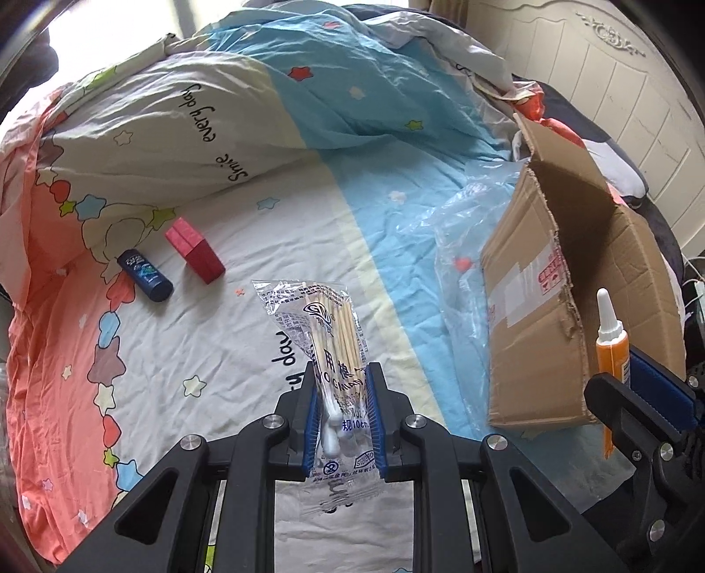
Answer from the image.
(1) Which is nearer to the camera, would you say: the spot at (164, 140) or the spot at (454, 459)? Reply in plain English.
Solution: It looks like the spot at (454, 459) is nearer.
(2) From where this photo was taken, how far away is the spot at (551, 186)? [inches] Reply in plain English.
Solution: Approximately 8.6 in.
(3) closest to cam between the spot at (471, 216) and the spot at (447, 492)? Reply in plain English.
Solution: The spot at (447, 492).
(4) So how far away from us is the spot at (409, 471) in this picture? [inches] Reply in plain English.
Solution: It's about 2.6 in away.
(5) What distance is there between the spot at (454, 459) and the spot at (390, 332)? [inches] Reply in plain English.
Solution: About 9.5 in.
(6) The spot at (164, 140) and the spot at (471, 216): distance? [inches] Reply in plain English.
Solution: They're about 18.4 in apart.
